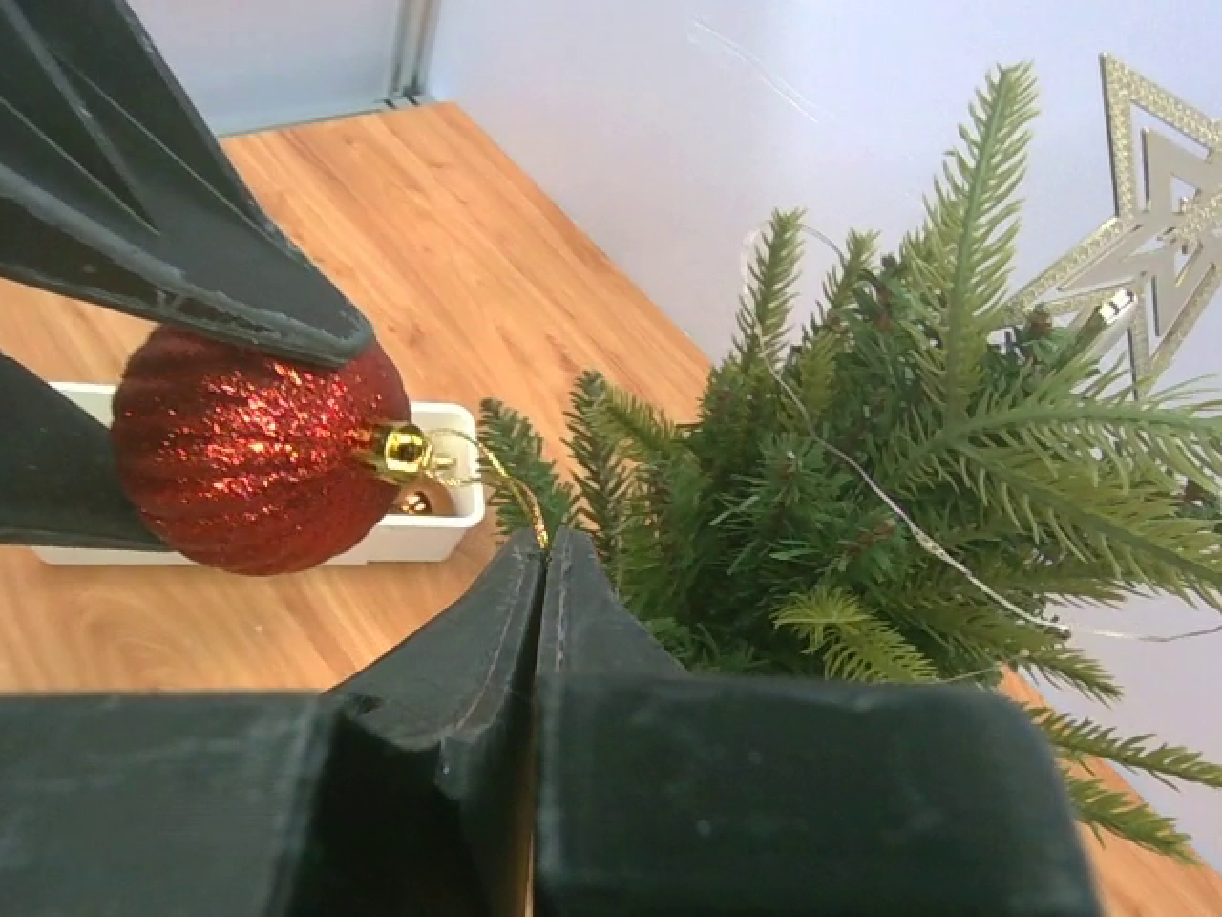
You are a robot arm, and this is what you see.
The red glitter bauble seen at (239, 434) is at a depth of 14.3 cm.
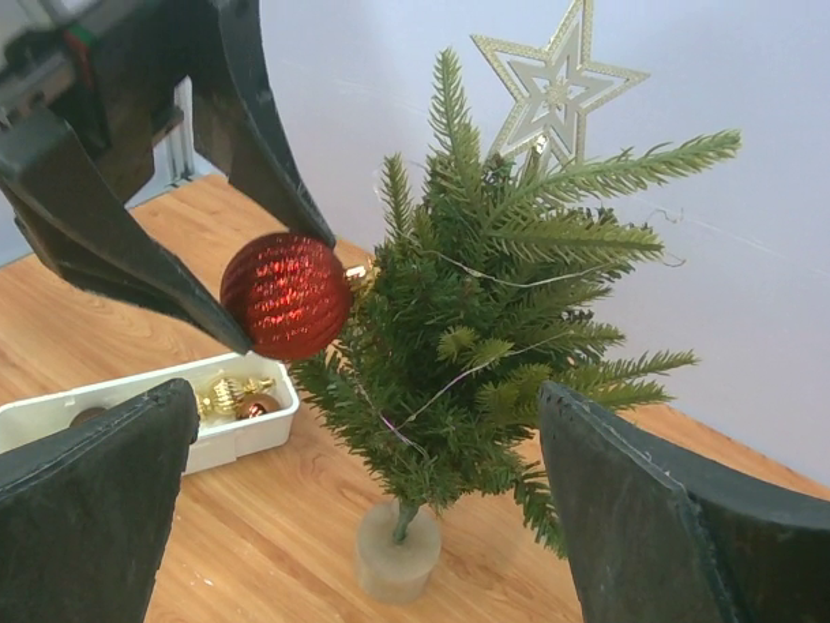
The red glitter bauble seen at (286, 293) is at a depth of 24.1 cm.
